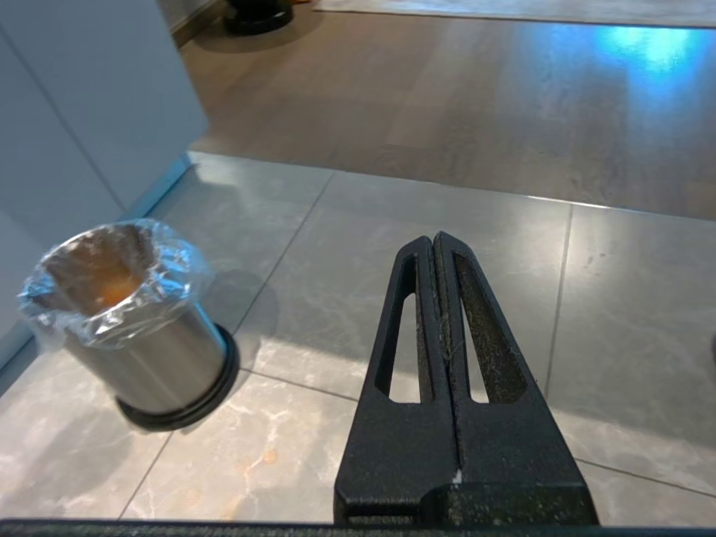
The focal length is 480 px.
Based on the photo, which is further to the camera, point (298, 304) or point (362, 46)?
point (362, 46)

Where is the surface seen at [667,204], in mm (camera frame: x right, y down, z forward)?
(689, -142, 1008)

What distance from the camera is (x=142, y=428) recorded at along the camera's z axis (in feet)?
2.780

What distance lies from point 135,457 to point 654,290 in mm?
970

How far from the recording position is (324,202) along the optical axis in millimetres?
1164

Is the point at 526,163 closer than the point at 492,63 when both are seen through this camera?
Yes

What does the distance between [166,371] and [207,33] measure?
1.654 metres

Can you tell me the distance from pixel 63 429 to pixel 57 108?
579 mm

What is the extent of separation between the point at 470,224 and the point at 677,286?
42.6cm

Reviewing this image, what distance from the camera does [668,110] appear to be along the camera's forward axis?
123.0cm

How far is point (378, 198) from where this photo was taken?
3.773ft

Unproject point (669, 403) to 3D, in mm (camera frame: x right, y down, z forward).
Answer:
(500, 217, 724)

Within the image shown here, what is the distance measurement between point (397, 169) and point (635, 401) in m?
0.750

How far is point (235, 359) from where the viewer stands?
35.45 inches

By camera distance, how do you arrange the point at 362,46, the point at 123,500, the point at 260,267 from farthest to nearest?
the point at 362,46, the point at 260,267, the point at 123,500

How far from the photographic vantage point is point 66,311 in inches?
29.52

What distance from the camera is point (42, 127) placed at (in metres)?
0.908

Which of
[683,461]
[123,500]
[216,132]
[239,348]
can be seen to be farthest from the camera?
[216,132]

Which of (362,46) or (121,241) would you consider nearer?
(121,241)

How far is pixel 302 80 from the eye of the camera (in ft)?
5.223

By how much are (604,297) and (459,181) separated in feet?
1.459

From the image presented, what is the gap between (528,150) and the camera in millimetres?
1195

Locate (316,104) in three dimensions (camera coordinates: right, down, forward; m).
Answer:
(-0.122, -0.499, 1.478)
